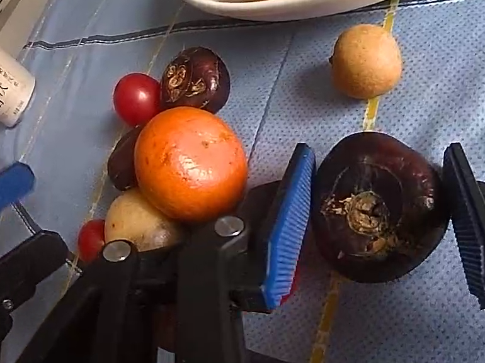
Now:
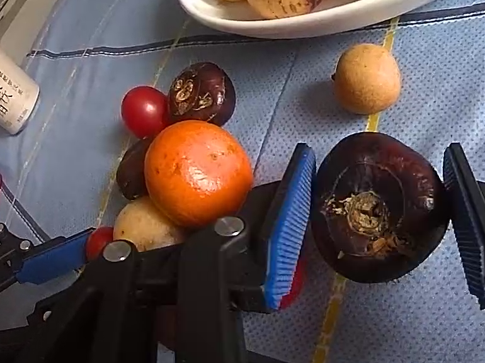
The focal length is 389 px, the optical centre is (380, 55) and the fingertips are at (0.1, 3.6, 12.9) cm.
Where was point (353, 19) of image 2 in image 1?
[350, 0]
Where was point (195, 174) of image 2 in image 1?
[186, 164]
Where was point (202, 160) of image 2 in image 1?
[193, 149]
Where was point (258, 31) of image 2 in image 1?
[253, 13]
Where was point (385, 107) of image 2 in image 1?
[385, 91]
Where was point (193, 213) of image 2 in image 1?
[184, 205]
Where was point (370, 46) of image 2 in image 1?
[369, 27]
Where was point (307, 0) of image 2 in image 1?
out of view
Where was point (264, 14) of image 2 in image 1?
out of view
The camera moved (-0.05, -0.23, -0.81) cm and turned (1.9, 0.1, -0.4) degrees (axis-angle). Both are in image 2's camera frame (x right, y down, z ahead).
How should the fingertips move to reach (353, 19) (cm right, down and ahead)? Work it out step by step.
In image 1: (350, 0)
Lens distortion: small
Without the rotation = (350, 0) rotated by (-1.9, -0.1, 0.4) degrees = (350, 13)
Disparity in y = 13 - 19 = -6 px, too small to triangulate
Depth by eye ≈ 16.1 cm
Right of the camera = (x - centre x) · depth / focal length = (353 - 380) · 16.1 / 389 = -1.1 cm
Down from the camera = (y - centre y) · depth / focal length = (19 - 55) · 16.1 / 389 = -1.5 cm
From the fingertips = (right, down, depth) - fingertips = (-1.1, -1.5, 16.1) - (0.1, 3.6, 12.9) = (-1.2, -5.1, 3.2) cm
Between the fingers? no
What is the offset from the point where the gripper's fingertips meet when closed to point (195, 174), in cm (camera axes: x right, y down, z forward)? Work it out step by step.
In image 1: (186, 164)
Lens distortion: too large to triangulate
Depth by eye ≈ 12.5 cm
Right of the camera ≈ -6.7 cm
Down from the camera ≈ 4.3 cm
From the fingertips = (right, down, depth) - fingertips = (-6.7, 4.3, 12.5) - (0.1, 3.6, 12.9) = (-6.8, 0.7, -0.4) cm
Between the fingers? no
